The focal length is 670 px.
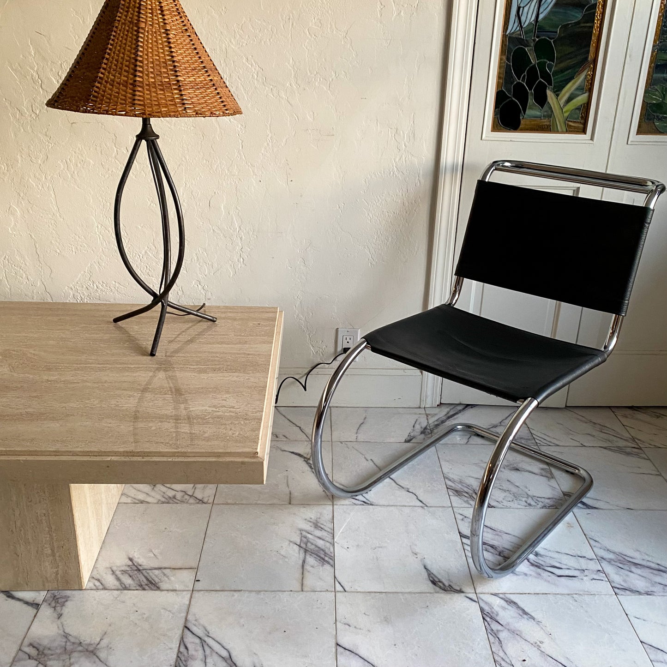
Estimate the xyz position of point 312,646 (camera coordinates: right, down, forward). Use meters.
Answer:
(-0.04, 0.64, 1.37)

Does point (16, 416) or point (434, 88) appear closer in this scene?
point (16, 416)

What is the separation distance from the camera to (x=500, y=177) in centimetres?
204

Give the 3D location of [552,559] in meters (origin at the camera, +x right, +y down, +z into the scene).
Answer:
(0.53, 0.55, 1.63)

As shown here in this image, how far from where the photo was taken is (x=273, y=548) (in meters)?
1.64

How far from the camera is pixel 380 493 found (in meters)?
1.85

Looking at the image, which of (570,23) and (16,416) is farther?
(570,23)

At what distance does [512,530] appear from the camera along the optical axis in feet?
5.66

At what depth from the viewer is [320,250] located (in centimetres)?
206

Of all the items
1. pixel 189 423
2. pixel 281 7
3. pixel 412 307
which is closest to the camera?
pixel 189 423

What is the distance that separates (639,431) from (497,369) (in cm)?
87

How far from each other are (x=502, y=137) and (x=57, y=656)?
1737 mm

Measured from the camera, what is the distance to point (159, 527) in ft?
5.56

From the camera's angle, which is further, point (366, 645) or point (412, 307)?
point (412, 307)

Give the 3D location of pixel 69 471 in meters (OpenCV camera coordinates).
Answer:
(-0.49, 0.26, 1.25)

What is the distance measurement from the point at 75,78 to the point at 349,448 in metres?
1.24

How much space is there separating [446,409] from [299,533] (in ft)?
2.61

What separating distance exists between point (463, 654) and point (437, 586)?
186mm

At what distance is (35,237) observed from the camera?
6.58 feet

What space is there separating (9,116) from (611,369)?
2016 millimetres

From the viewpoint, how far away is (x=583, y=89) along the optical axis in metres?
1.95

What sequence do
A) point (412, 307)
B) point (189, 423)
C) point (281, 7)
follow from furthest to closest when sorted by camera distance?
point (412, 307) → point (281, 7) → point (189, 423)

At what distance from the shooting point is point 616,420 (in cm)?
224
